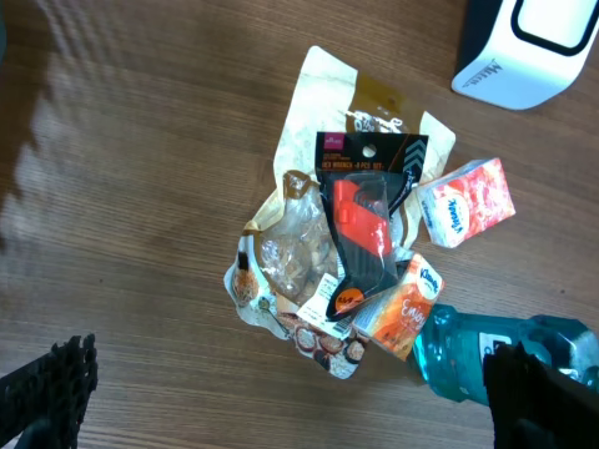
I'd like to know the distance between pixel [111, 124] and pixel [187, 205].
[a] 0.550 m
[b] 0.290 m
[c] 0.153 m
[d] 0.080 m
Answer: d
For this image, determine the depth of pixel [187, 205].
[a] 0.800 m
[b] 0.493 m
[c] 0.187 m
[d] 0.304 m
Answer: d
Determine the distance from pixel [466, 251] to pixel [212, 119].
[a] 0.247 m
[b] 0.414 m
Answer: a
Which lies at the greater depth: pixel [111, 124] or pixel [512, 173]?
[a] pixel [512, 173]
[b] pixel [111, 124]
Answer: a
